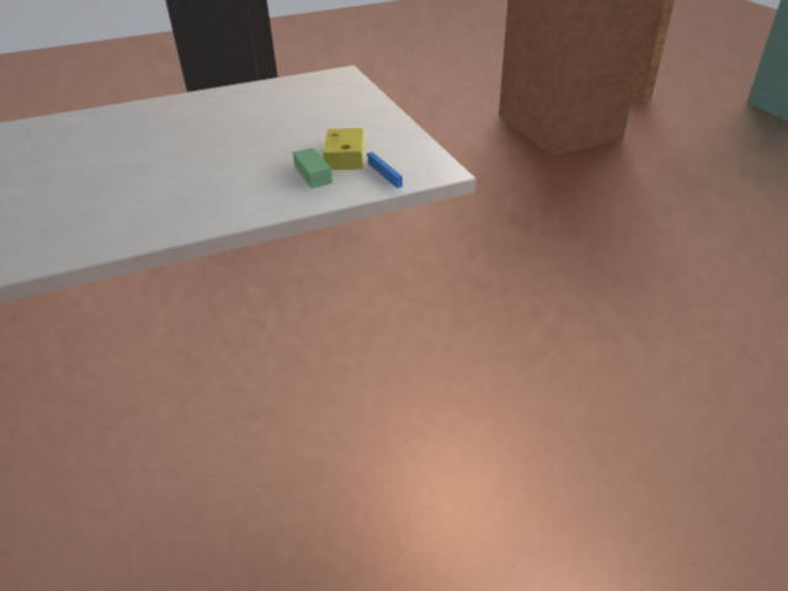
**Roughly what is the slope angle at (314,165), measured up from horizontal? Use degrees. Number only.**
1

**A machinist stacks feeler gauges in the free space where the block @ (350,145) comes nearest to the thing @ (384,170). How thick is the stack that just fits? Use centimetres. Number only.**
0.8

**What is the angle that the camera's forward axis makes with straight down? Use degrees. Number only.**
51

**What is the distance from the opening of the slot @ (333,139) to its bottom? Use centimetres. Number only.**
0.4

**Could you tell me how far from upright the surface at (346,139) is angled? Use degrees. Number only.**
89

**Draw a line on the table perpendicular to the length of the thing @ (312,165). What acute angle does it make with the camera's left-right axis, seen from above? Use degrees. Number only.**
24

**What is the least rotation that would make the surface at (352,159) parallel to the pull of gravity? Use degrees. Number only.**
0

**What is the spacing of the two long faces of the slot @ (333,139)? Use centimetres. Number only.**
1.7

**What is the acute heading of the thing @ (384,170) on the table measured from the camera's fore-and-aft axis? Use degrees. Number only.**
28

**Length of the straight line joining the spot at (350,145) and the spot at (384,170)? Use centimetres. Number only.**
8.7

